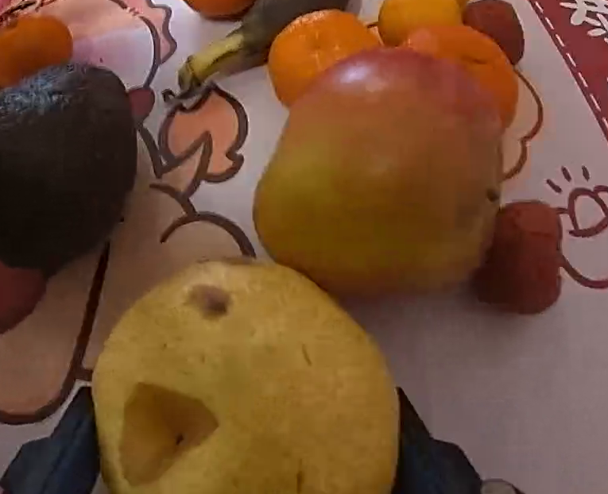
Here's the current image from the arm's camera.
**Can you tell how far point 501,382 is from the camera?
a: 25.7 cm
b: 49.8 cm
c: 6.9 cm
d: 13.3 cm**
d: 13.3 cm

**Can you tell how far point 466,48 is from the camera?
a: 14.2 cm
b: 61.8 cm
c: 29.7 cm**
a: 14.2 cm

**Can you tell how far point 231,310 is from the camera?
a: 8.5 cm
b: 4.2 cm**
a: 8.5 cm

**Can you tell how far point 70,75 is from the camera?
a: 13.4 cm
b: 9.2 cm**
a: 13.4 cm

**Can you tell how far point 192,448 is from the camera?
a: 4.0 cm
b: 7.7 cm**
b: 7.7 cm

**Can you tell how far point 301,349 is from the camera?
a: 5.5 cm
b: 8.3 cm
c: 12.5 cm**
b: 8.3 cm

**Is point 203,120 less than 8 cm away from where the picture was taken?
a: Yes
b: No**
b: No

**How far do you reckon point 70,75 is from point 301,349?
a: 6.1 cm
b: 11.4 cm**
b: 11.4 cm

